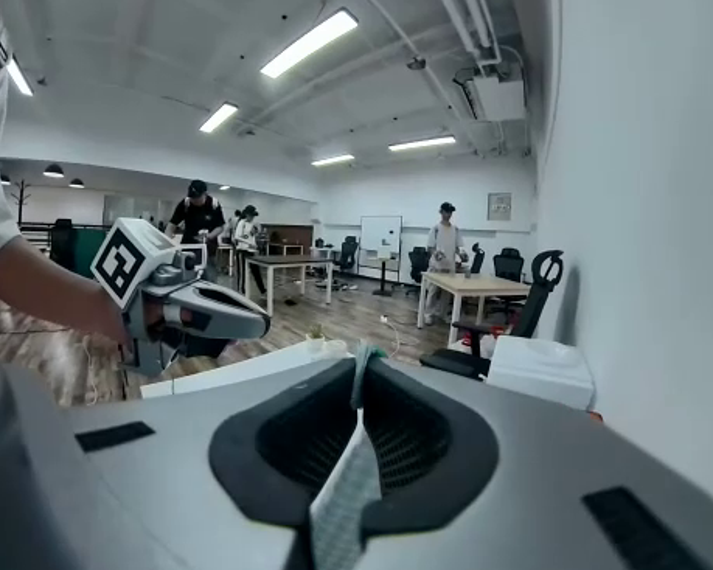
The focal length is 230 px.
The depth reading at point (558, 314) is 110 cm.
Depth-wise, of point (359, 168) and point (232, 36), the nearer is point (232, 36).
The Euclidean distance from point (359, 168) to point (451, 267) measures 406 cm.
